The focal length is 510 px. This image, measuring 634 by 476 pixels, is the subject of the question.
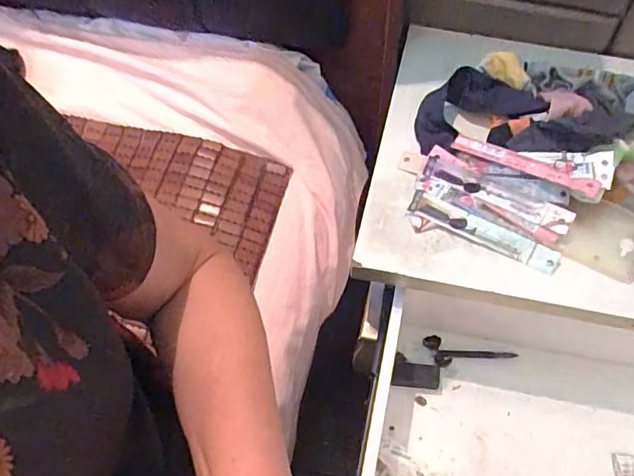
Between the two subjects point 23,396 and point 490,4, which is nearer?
point 23,396

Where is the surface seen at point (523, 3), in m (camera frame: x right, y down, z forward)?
(0.304, -0.343, 0.747)

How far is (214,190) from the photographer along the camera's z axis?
68.3 centimetres

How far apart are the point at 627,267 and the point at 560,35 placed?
417mm

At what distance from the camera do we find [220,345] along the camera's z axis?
1.079ft

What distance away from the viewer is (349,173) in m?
0.843

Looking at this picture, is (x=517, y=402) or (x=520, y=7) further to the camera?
(x=520, y=7)

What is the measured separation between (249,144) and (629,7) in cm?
59.1

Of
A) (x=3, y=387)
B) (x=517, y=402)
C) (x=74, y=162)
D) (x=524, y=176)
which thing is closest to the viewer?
(x=3, y=387)

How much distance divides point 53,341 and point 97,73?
2.040 ft

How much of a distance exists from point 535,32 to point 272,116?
16.76 inches

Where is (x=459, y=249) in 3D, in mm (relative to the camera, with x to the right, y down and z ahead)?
(162, 13, 566)

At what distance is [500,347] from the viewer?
0.679 meters

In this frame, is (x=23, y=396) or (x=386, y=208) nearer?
(x=23, y=396)

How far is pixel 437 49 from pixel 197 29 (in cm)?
37.0

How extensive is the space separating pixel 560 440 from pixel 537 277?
241 mm

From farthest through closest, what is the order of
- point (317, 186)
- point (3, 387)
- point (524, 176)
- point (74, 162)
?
point (317, 186), point (524, 176), point (74, 162), point (3, 387)

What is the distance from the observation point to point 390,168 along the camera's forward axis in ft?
2.128

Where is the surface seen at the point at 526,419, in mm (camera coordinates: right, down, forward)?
(274, 238, 629)

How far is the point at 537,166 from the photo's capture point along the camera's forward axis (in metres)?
0.573

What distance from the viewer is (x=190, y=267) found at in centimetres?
36.5

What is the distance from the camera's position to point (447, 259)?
1.844 feet

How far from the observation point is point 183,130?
0.758 m
